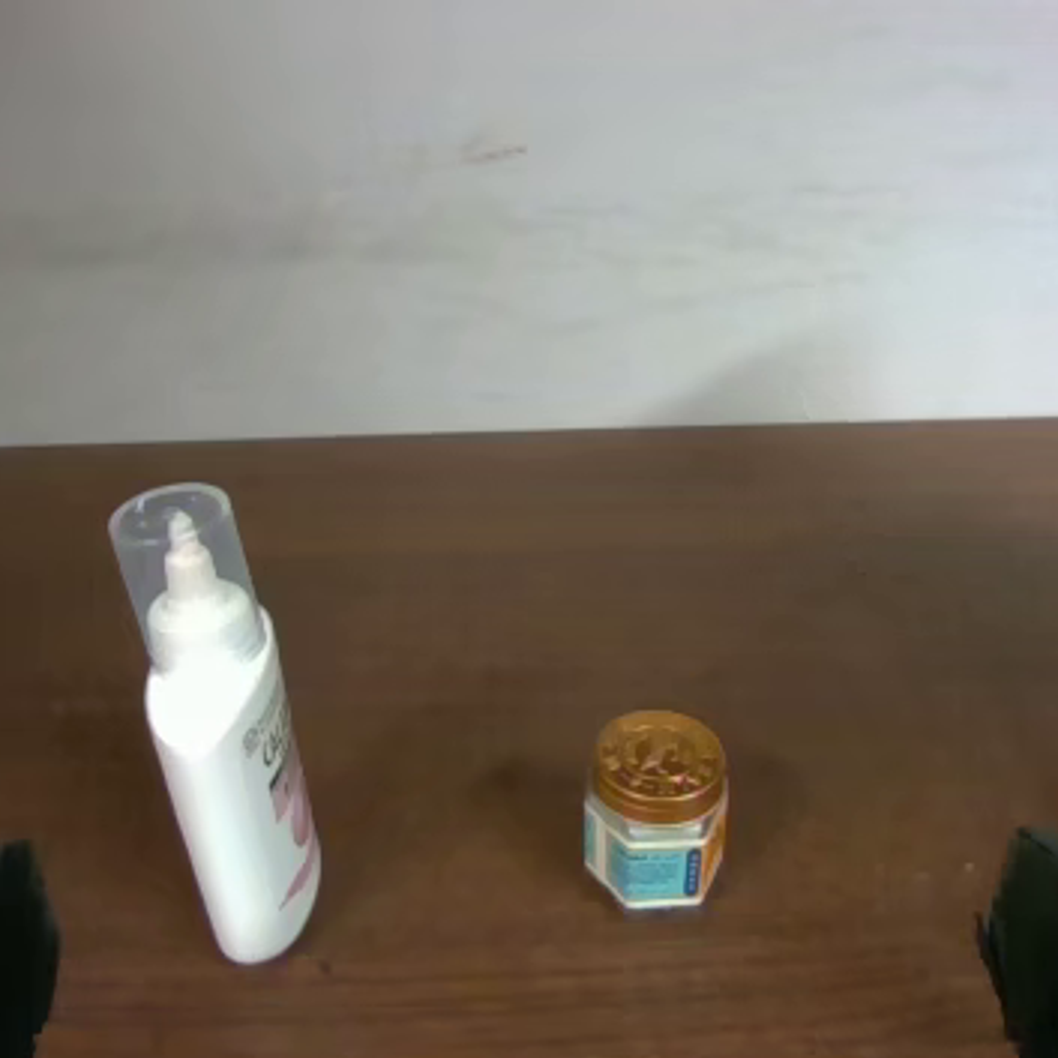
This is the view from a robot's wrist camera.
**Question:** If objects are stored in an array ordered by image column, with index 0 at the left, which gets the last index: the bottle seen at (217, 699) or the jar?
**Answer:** the jar

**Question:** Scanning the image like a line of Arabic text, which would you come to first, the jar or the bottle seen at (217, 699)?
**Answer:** the jar

